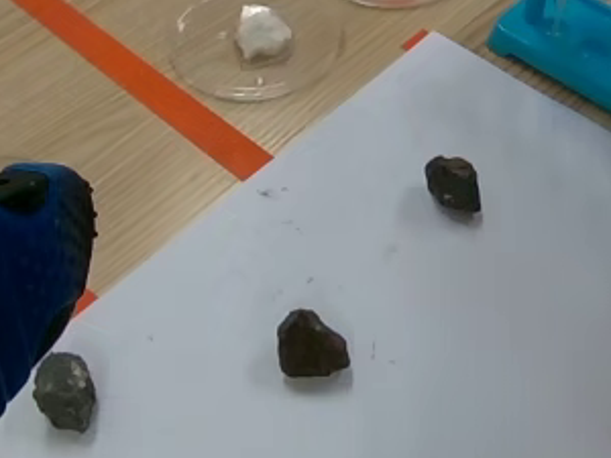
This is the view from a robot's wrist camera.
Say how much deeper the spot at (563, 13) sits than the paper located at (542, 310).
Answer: 66 millimetres
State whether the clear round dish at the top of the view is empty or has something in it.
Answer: The clear dish has a white lump in it.
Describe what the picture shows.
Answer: Three dark, rock-like pieces rest on a large white sheet on a wooden table marked with orange tape, with a clear dish holding a white lump, part of a blue object at the upper right, and a blue and black gripper part at the left edge.
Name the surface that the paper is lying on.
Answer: A light wood-grain tabletop
